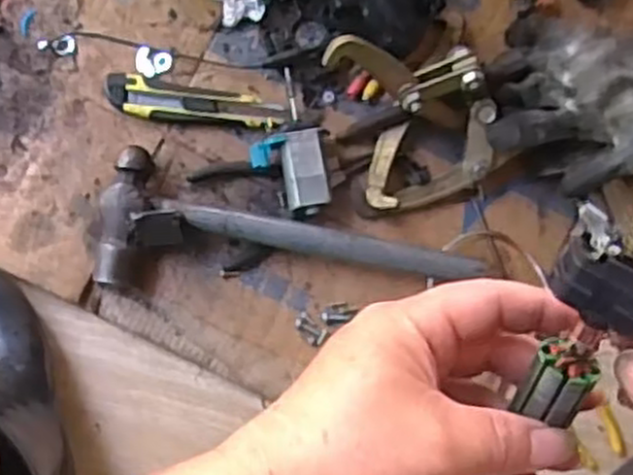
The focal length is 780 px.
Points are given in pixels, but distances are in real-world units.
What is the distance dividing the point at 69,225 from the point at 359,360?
1.530 feet

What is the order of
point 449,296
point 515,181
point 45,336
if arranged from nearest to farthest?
point 449,296 < point 45,336 < point 515,181

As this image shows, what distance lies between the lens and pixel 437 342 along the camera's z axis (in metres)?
0.287

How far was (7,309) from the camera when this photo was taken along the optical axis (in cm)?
62.3

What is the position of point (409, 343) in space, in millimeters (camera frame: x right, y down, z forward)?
(32, 37, 278)

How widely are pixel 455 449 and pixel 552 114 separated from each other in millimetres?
462

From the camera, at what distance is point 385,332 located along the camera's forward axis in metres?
0.280

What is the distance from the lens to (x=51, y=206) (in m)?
0.673

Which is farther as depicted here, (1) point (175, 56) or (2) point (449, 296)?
(1) point (175, 56)

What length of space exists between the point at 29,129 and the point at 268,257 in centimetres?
24.8

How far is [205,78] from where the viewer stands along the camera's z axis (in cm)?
70.9

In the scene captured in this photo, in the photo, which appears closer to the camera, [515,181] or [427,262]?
[427,262]

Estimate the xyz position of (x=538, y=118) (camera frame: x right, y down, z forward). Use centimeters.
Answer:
(18.0, -9.8, 67.2)

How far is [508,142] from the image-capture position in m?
0.678

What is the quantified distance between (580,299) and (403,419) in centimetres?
6.9

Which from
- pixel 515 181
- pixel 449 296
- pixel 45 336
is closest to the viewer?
pixel 449 296

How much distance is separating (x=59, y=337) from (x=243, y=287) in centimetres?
16.9

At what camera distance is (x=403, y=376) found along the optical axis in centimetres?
26.8

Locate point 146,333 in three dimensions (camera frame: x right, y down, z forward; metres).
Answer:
(-0.151, 0.085, 0.672)

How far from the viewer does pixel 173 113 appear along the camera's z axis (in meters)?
0.690

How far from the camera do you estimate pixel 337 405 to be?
0.857ft

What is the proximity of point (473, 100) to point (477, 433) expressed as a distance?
463 millimetres
